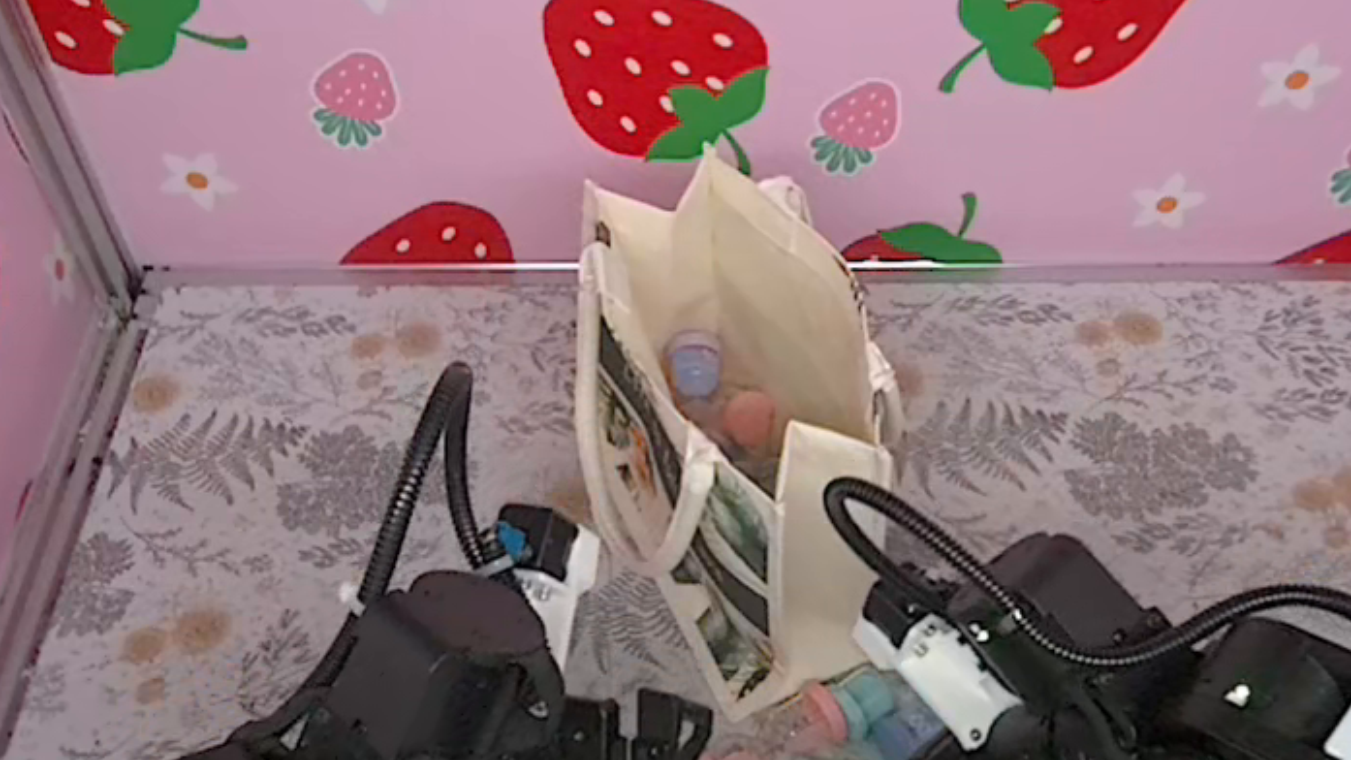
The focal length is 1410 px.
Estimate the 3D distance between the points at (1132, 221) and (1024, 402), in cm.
21.3
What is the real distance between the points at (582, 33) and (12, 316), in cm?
48.9
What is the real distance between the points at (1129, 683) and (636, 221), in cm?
46.7
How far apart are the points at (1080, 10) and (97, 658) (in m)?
0.865
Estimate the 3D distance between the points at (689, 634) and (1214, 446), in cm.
45.0
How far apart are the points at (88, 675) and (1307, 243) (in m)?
1.059
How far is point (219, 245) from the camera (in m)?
1.250
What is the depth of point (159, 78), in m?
1.116
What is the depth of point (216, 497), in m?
1.091
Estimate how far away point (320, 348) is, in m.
1.191
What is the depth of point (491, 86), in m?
1.134
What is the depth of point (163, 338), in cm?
119.8
